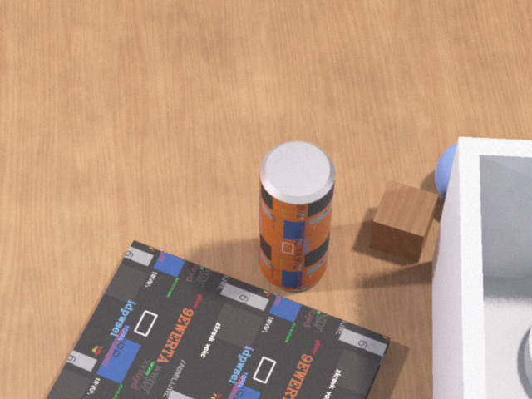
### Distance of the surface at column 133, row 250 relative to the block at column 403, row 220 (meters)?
0.207 meters

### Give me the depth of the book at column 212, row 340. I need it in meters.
1.068 meters

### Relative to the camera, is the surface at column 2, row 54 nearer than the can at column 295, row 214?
no

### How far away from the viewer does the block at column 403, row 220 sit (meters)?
1.097 meters

